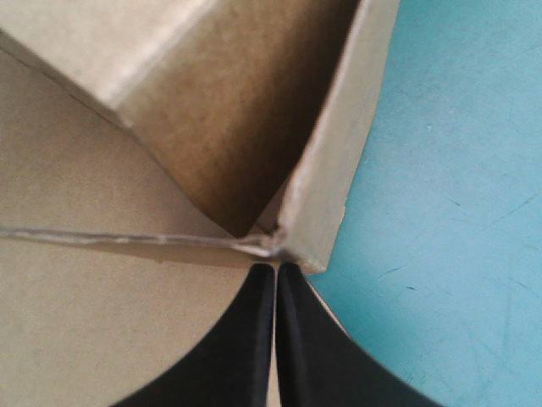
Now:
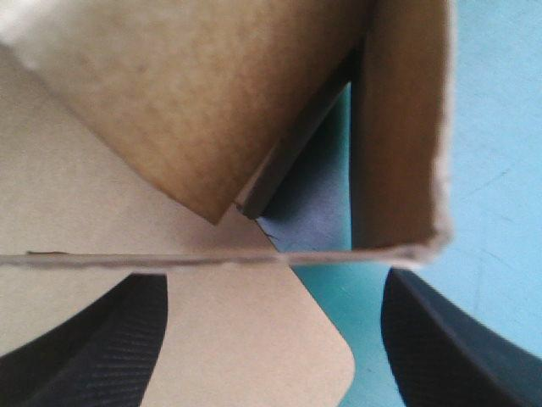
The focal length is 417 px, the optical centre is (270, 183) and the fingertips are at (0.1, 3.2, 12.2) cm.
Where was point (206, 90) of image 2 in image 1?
[247, 129]
